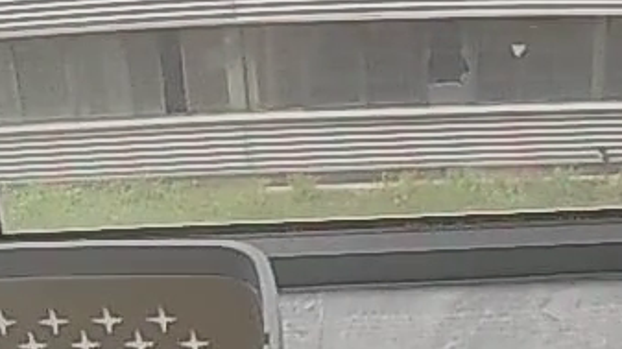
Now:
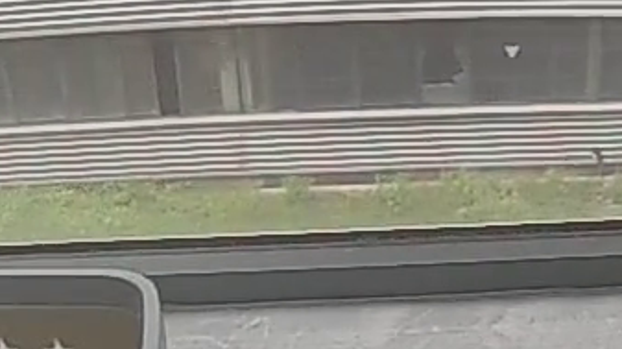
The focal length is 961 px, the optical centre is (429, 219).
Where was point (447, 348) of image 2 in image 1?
[499, 328]
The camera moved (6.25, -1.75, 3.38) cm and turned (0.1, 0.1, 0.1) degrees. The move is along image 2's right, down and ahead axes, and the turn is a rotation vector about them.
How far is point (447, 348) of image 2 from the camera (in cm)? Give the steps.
In image 1: (499, 328)
Lens distortion: small
Without the rotation = (499, 328) rotated by (-0.1, -0.1, -0.1) degrees = (498, 330)
Shift in x = 498 - 447 = 51 px
Pixels from centre = 498 - 429 = 69 px
Depth = (focal length * move right - pixels from centre * move ahead) / shift = (961 * 6.25 - 69 * 3.38) / 51 = (6006.25 - 233.22) / 51 = 5773.03 / 51 = 113.2 cm
